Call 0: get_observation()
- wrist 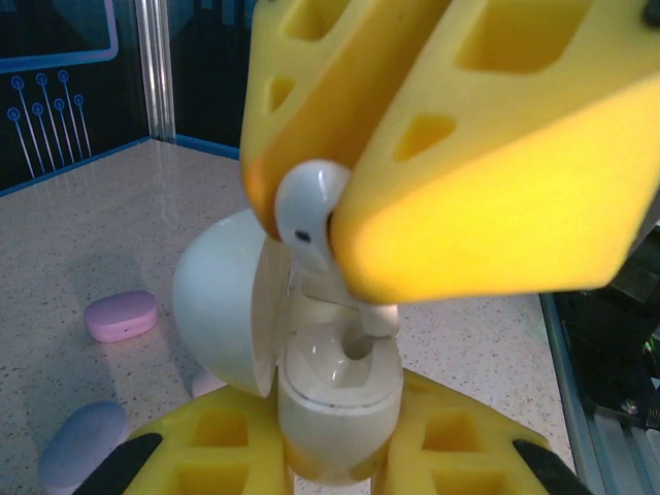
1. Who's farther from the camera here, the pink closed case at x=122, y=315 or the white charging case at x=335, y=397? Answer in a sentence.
My answer is the pink closed case.
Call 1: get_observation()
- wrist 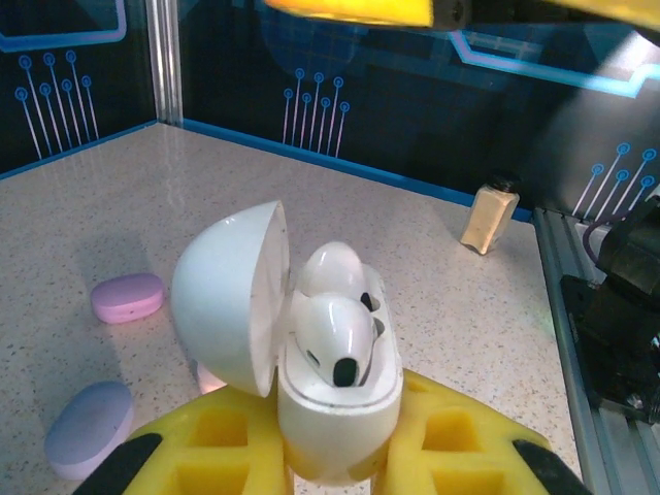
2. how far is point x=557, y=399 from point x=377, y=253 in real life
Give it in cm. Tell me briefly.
Somewhere around 24.3 cm.
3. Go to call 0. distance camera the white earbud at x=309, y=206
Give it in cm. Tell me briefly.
Depth: 4.6 cm.
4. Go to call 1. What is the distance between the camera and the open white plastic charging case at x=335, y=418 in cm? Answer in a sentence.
It's 5.5 cm away.
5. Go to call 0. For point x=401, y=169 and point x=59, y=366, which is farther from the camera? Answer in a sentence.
Point x=59, y=366 is deeper.
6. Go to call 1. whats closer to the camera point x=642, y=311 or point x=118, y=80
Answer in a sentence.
Point x=642, y=311 is nearer the lens.
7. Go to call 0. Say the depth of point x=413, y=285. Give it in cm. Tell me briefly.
4.5 cm from the camera.
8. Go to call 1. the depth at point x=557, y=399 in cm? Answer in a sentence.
The camera is 35.1 cm from point x=557, y=399.
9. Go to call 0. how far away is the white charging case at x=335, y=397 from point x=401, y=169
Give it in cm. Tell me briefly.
roughly 3.4 cm
